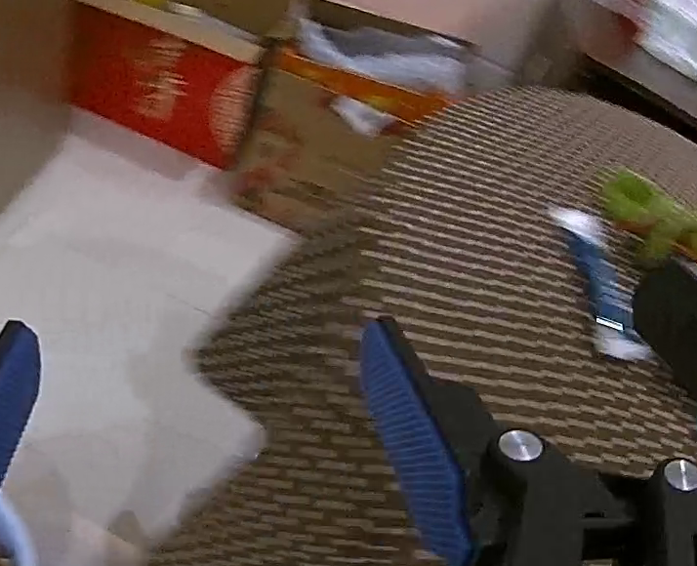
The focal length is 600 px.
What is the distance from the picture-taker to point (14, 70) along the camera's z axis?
86.5 centimetres

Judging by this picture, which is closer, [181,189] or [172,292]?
[172,292]

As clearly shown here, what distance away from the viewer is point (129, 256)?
1089 mm

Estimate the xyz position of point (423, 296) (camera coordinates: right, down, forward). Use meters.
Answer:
(0.033, 0.006, 0.261)

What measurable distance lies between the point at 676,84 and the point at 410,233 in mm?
879

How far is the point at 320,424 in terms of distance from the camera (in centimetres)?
24.3

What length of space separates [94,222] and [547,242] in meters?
0.995

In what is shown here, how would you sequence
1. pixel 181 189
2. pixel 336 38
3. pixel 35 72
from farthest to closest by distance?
pixel 181 189 → pixel 336 38 → pixel 35 72

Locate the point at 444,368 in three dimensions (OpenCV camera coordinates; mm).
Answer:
(39, 34, 238)

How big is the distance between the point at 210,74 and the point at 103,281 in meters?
0.481

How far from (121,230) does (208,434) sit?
455 millimetres

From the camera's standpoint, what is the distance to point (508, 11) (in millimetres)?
1164

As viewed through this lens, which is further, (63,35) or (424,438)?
(63,35)

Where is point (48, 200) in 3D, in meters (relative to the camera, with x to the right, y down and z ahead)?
(-0.597, -0.156, 1.093)

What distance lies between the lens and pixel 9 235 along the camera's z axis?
100.5cm

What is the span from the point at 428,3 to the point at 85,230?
0.858 meters

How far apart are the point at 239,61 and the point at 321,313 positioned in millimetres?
954

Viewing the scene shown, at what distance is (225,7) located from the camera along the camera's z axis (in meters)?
1.265

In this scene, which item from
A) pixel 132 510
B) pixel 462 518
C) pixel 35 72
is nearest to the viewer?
pixel 462 518

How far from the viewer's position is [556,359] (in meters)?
0.264

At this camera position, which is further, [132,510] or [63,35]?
[63,35]

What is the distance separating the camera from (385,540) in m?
0.208

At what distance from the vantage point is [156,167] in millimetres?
1269
